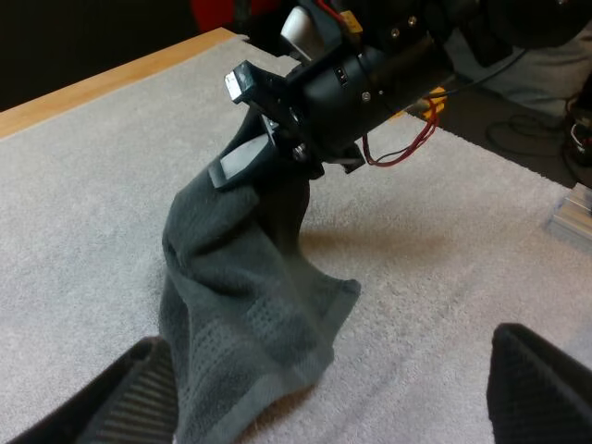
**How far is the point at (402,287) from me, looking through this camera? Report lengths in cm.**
52.5 cm

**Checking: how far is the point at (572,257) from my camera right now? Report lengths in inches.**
22.6 in

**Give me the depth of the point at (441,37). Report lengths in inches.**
13.8 in

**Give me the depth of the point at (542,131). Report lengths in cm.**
110.3 cm

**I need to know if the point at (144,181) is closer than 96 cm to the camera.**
Yes

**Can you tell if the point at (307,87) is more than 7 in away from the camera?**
Yes

